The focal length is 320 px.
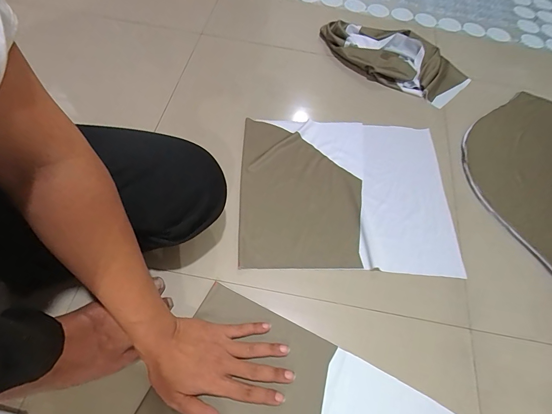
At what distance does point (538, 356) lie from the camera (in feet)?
1.54

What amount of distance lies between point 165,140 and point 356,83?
49.9cm

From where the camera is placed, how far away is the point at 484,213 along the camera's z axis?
59.0cm

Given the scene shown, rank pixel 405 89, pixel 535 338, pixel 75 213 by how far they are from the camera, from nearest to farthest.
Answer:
1. pixel 75 213
2. pixel 535 338
3. pixel 405 89

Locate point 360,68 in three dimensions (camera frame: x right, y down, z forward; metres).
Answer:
(0.199, -0.327, 0.755)

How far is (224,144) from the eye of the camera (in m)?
0.63

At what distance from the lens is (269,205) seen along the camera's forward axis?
22.50 inches

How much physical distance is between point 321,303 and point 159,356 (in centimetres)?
23.8

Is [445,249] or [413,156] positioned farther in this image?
[413,156]

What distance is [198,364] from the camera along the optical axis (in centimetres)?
41.2

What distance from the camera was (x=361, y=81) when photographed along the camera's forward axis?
2.484 ft

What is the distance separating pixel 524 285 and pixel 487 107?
396mm

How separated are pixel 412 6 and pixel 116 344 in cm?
111.5

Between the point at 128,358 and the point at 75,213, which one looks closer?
the point at 75,213

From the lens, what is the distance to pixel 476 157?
662 mm

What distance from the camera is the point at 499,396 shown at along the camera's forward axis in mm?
449

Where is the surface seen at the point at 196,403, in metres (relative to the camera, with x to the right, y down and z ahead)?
(-0.099, 0.246, 0.400)

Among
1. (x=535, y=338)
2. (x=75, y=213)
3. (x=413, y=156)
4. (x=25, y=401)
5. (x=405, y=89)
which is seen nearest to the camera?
(x=75, y=213)

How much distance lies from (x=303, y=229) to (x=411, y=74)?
18.60 inches

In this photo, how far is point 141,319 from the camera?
0.38 m

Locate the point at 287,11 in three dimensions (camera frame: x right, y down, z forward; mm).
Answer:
(33, -541, 885)

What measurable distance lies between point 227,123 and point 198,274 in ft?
1.05

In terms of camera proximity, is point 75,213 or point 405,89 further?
point 405,89
